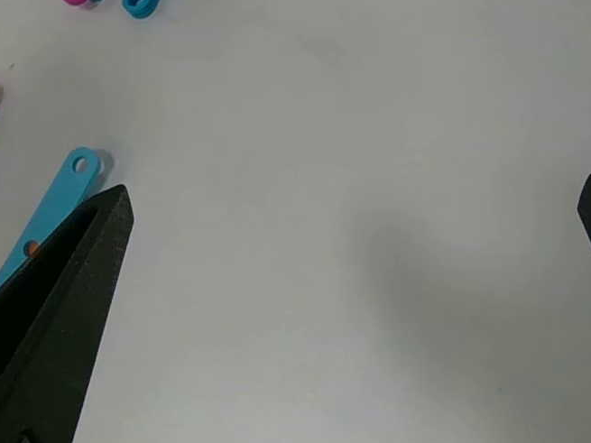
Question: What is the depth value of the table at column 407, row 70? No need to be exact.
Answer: 295 mm

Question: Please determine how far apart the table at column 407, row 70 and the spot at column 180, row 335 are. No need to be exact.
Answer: 173 mm

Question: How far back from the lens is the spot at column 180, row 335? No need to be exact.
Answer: 286 mm

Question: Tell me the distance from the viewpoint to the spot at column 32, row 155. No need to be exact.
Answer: 334 mm

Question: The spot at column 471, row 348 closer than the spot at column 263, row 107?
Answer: yes

